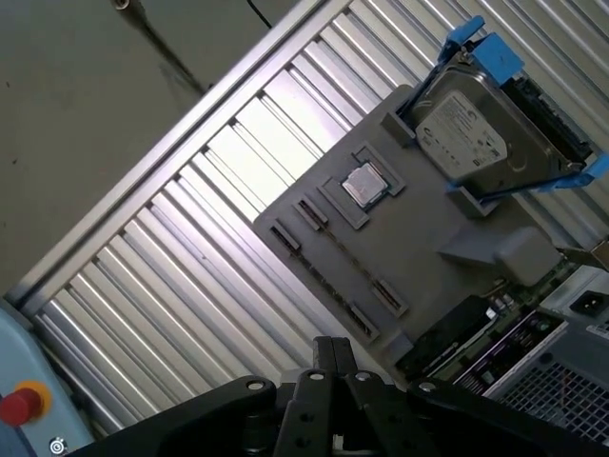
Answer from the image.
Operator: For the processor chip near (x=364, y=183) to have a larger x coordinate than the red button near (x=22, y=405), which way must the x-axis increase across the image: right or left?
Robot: Right
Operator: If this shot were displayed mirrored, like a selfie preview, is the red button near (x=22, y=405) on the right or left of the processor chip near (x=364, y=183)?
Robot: Right
